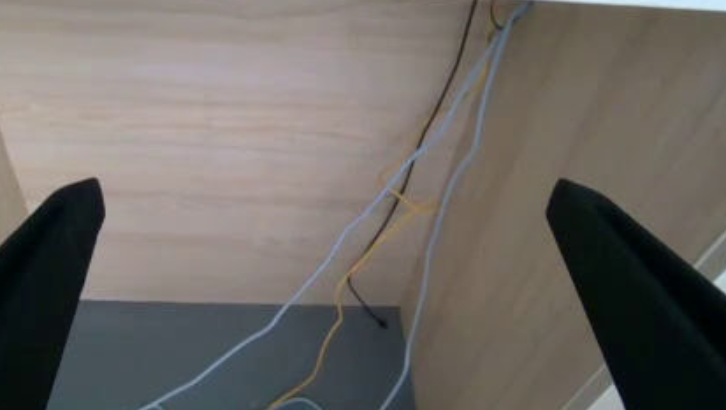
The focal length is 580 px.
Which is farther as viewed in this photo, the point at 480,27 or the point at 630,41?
the point at 480,27

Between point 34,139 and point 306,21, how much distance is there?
52.2 centimetres

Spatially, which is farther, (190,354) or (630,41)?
(190,354)

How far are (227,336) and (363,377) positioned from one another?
314 millimetres

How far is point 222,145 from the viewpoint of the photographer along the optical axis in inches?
41.10

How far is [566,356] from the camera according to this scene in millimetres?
753

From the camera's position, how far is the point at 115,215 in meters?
1.138

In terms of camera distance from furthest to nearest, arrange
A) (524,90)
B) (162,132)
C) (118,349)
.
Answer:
(118,349) > (162,132) > (524,90)

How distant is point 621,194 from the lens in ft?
2.212

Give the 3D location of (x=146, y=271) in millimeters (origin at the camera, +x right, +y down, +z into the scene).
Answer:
(-476, 150, 1267)

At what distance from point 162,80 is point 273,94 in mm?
182

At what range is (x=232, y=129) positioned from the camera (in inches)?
40.34

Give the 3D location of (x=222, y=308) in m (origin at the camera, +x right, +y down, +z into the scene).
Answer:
(-0.326, 0.246, 1.357)

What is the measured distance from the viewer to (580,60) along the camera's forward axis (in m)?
0.759

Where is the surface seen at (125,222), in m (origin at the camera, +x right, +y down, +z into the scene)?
(-0.476, 0.037, 1.152)

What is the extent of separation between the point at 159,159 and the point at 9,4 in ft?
1.129

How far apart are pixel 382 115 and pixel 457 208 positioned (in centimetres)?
21.5

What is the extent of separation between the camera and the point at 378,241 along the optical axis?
1.257m

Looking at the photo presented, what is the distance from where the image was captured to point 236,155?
41.88 inches

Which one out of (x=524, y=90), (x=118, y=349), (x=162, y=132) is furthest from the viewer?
(x=118, y=349)

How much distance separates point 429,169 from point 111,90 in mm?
577

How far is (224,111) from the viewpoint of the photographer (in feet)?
3.266

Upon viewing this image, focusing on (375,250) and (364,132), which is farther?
(375,250)
